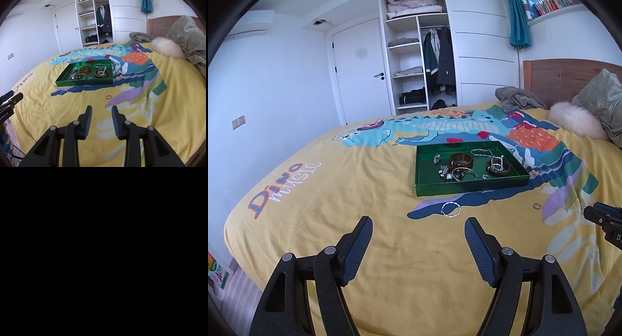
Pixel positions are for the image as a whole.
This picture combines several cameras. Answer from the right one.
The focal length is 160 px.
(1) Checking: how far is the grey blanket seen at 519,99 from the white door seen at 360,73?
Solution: 218.0 centimeters
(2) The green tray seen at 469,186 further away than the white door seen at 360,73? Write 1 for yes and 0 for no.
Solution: 0
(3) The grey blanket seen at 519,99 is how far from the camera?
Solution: 75.1 centimeters
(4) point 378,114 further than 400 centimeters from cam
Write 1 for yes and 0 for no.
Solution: 0
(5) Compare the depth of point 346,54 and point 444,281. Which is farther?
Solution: Point 346,54
